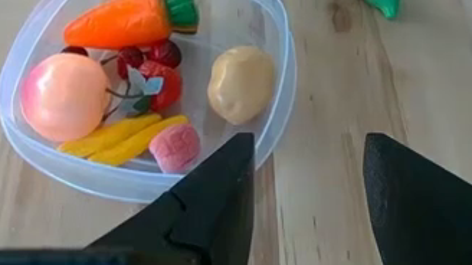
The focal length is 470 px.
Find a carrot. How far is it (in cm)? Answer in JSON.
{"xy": [135, 20], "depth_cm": 31.8}
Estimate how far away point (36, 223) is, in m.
0.27
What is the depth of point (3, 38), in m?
0.34
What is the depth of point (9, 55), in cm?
33.5
